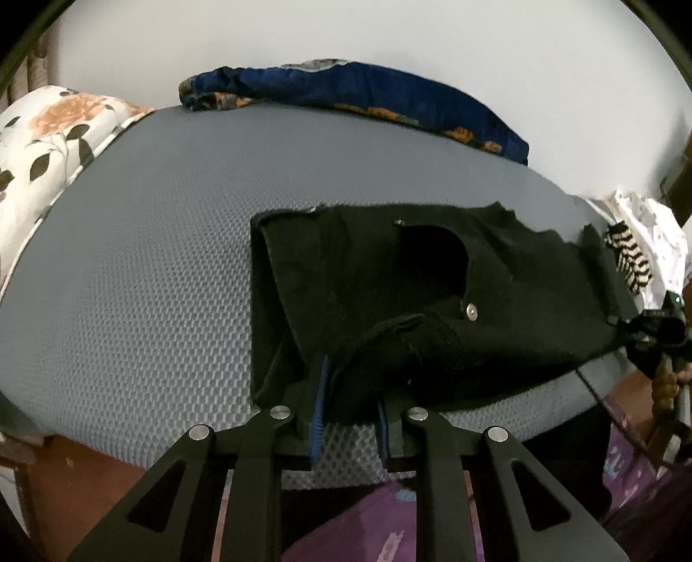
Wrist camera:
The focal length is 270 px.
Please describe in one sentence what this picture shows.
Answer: A black gripper is holding part of a dark garment with metal buttons that lies on a grey textured mattress, with a rolled dark blue cloth and a floral pillow nearby.
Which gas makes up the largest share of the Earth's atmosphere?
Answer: Nitrogen makes up the largest share of the Earth's atmosphere.
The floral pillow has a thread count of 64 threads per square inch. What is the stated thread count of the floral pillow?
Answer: 64 threads per square inch.
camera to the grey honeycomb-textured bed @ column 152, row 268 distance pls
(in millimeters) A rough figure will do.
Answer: ~183 millimeters
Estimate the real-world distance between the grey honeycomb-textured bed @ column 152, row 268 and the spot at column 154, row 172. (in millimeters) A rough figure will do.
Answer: ~176 millimeters
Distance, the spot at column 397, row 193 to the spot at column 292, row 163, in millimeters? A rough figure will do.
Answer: ~137 millimeters
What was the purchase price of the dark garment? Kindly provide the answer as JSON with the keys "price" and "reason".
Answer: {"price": null, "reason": "The purchase price cannot be determined from the photo."}
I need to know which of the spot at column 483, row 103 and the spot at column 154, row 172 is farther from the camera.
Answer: The spot at column 483, row 103
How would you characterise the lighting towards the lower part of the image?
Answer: Rather dim and shadowed.
